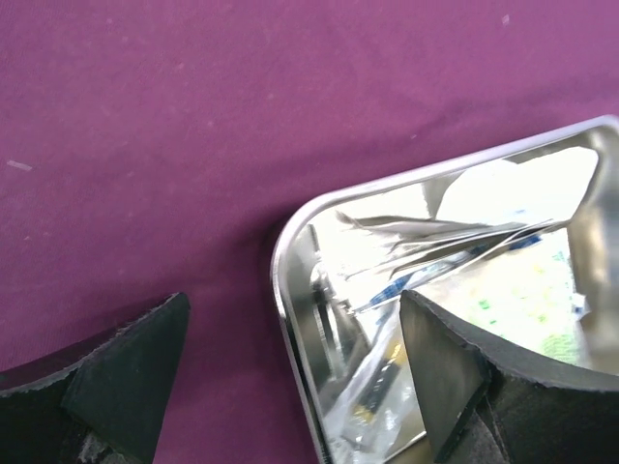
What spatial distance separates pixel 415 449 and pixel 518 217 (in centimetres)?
14.8

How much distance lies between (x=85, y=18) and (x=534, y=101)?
0.863ft

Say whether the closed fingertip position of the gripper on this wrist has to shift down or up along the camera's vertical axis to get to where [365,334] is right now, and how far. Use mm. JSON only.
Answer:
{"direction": "down", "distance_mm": 26}

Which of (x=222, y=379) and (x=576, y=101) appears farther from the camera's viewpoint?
(x=576, y=101)

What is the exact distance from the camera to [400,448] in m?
0.20

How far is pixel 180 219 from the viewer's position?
0.16 metres

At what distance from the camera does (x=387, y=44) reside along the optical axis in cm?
20.2

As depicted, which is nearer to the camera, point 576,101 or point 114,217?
point 114,217

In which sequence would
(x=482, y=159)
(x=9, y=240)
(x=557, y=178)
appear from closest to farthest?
1. (x=9, y=240)
2. (x=482, y=159)
3. (x=557, y=178)

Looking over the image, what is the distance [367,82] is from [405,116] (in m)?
0.03

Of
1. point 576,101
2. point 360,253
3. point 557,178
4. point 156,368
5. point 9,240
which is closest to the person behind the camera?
point 156,368

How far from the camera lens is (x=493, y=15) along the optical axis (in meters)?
0.24

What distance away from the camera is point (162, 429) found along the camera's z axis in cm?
15.9

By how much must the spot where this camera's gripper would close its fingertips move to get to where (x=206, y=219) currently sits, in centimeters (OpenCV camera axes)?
(-3.9, -3.1, 1.6)

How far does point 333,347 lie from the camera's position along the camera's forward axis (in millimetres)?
184

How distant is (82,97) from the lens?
0.14m

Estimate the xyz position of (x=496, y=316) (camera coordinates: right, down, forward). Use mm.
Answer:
(98, 44, 204)

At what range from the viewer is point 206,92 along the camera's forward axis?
16.3cm

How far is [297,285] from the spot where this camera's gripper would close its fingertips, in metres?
0.03

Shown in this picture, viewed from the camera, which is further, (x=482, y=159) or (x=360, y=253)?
(x=482, y=159)

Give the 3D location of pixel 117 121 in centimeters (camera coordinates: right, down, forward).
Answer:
(-7.9, -4.5, 14.8)

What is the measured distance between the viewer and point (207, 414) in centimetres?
16.7

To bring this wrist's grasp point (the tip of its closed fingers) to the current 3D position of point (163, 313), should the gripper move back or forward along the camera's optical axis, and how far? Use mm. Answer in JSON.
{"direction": "back", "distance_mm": 27}

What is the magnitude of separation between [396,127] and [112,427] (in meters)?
0.18

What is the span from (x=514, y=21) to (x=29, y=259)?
299 millimetres

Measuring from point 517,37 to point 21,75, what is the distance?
0.902 feet

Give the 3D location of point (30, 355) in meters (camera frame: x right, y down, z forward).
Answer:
(-0.106, 0.045, 0.138)
